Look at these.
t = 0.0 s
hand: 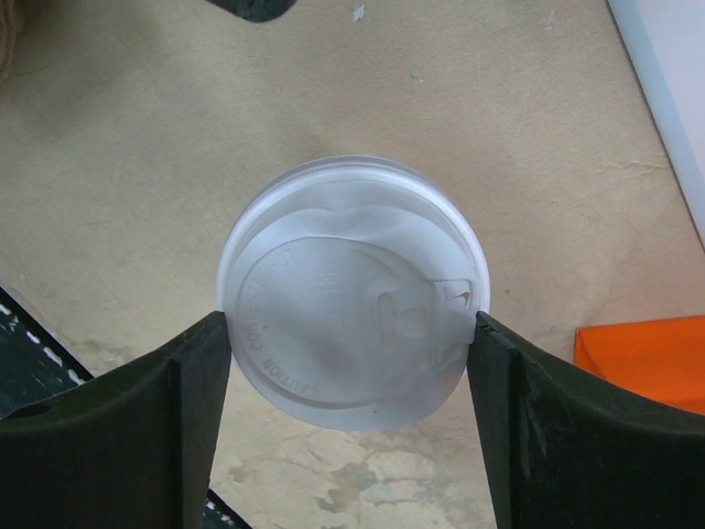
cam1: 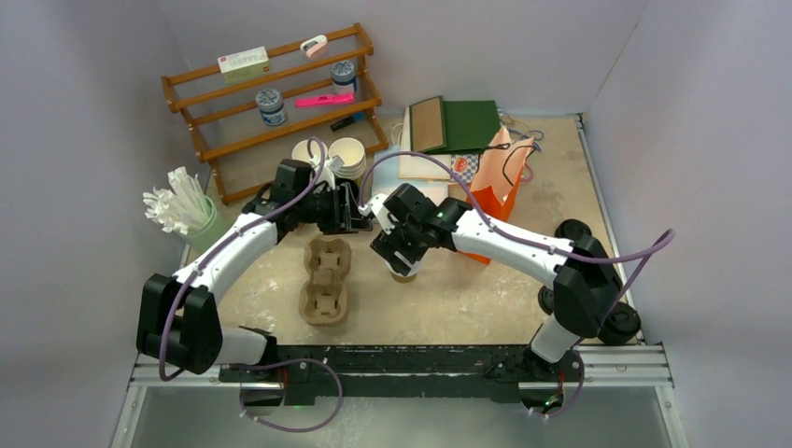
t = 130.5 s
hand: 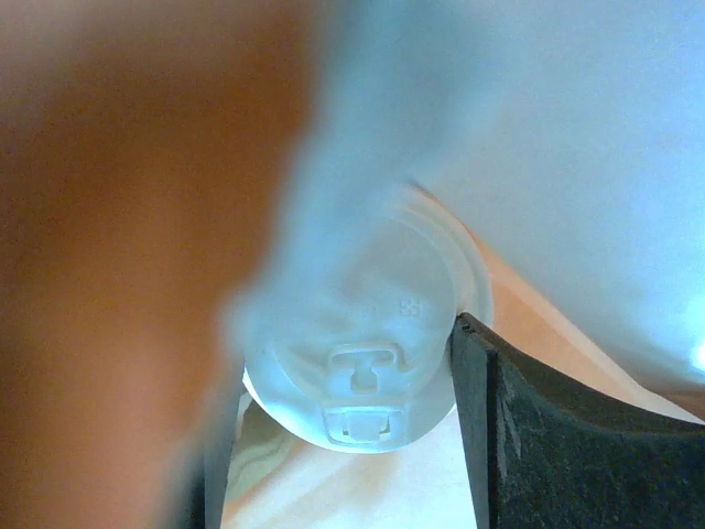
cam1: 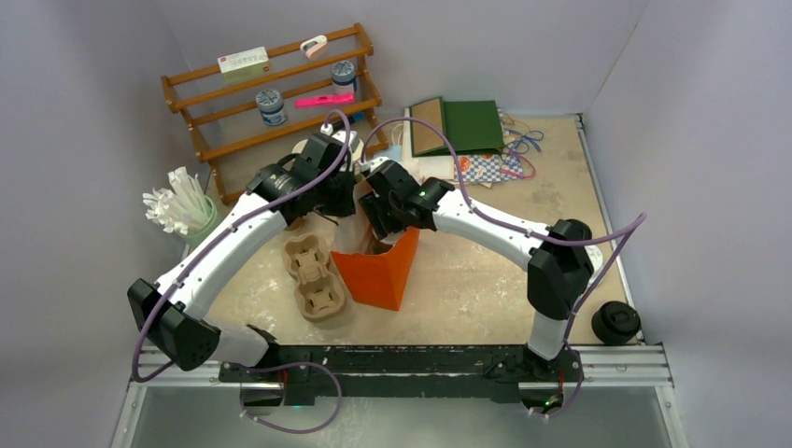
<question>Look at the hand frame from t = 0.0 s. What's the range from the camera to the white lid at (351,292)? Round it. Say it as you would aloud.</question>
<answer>fourteen centimetres</answer>
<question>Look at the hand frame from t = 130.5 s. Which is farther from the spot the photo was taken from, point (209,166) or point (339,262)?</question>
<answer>point (209,166)</answer>
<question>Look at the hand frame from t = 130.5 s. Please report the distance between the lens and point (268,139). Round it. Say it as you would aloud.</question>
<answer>sixteen centimetres</answer>
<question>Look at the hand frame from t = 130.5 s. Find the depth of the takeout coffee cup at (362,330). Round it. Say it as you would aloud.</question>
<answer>fourteen centimetres</answer>
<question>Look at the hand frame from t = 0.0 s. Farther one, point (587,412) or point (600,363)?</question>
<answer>point (600,363)</answer>
